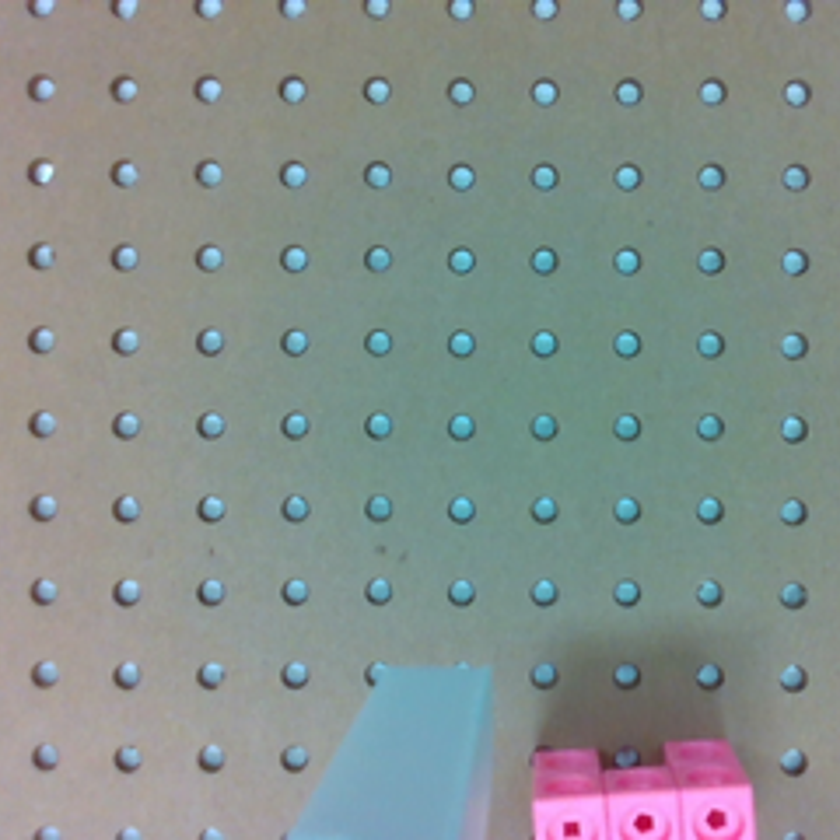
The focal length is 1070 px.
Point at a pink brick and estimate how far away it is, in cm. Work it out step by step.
Location: (642, 796)
Edges: (607, 803), (680, 803)
Size in the image = 680 - 607 = 73 px
Real size ≈ 1.9 cm
Distance = focal length * real size / size in the image = 1070 * 1.9 / 73 = 27.8 cm
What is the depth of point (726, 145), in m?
0.319
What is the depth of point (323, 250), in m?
0.320
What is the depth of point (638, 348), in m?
0.321
